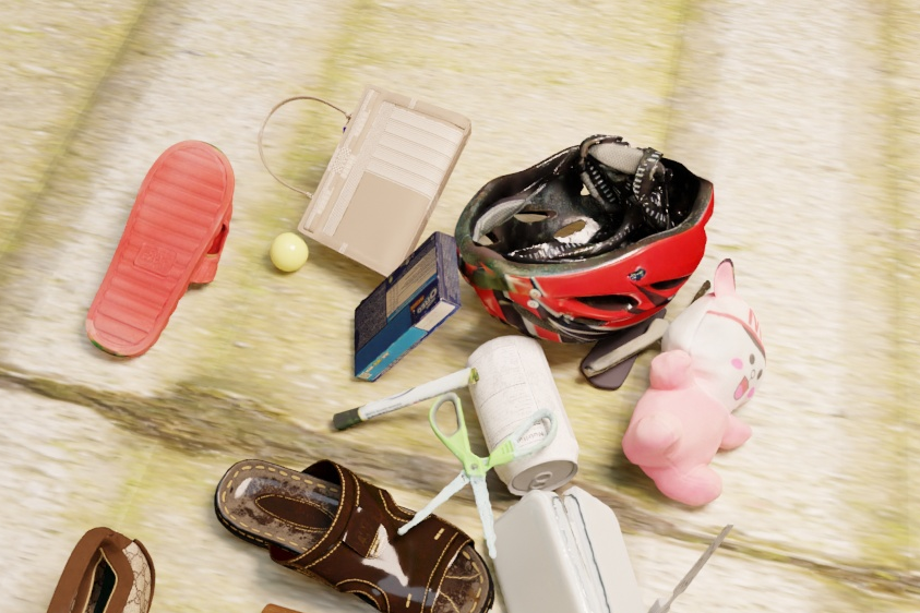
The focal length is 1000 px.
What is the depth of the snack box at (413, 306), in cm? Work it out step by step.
Edge pixels: (354, 358), (457, 259)
Actual span across the view ≈ 13.6 cm
Span in pixels = √((457 − 354)² + (358 − 259)²) = 143 px
Distance = focal length × actual span ÷ span in pixels = 1000 × 13.6 ÷ 143 = 95.1 cm
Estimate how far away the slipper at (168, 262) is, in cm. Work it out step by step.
Edge pixels: (212, 144), (123, 357)
Actual span across the view ≈ 23.8 cm
Span in pixels = √((212 − 123)² + (357 − 144)²) = 231 px
Distance = focal length × actual span ÷ span in pixels = 1000 × 23.8 ÷ 231 = 103.0 cm
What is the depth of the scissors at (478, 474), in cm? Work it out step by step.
Edge pixels: (533, 414), (494, 558)
Actual span across the view ≈ 12.7 cm
Span in pixels = √((533 − 494)² + (558 − 414)²) = 149 px
Distance = focal length × actual span ÷ span in pixels = 1000 × 12.7 ÷ 149 = 85.2 cm
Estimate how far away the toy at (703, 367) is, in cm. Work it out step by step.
Edge pixels: (731, 261), (649, 476)
Actual span across the view ≈ 21.4 cm
Span in pixels = √((731 − 649)² + (476 − 261)²) = 230 px
Distance = focal length × actual span ÷ span in pixels = 1000 × 21.4 ÷ 230 = 93.0 cm
